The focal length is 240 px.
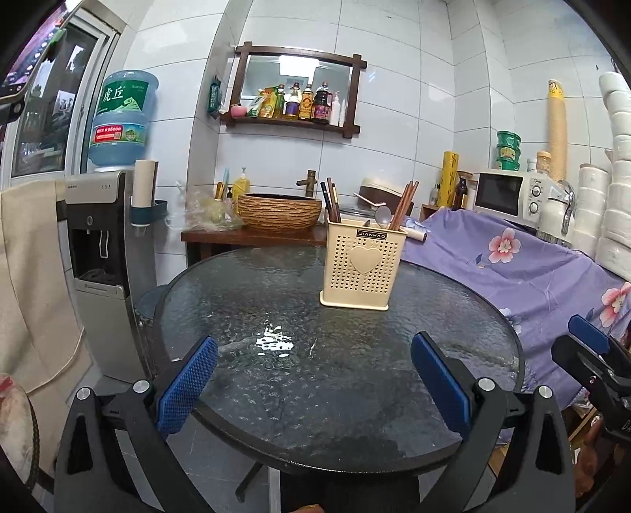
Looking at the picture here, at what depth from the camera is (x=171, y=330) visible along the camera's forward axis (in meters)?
0.308

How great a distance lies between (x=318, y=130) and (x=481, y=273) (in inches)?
43.38

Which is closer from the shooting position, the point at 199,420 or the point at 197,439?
the point at 199,420

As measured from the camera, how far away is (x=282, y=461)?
157mm

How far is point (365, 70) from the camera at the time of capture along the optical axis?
1.104m

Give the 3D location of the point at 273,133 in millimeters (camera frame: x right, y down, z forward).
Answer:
(-231, -735, 1196)

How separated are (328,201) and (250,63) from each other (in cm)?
128.2

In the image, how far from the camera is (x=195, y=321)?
1.130 feet

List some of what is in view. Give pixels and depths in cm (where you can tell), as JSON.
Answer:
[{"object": "cream plastic utensil holder", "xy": [361, 266], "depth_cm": 42.4}, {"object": "metal spoon", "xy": [383, 216], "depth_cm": 45.5}, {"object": "round glass table", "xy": [276, 375]}]

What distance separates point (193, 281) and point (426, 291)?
56.0 cm

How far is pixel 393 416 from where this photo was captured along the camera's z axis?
0.216 metres

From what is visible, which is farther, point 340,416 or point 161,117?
point 161,117

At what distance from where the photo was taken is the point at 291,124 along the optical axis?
1152mm

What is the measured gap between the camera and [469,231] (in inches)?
38.62

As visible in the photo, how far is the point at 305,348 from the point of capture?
1.060 ft

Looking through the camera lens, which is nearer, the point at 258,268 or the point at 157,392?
the point at 157,392

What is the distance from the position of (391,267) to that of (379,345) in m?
0.148

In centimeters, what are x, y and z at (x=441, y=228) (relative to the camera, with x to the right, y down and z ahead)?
(65.9, -19.2, 113.7)
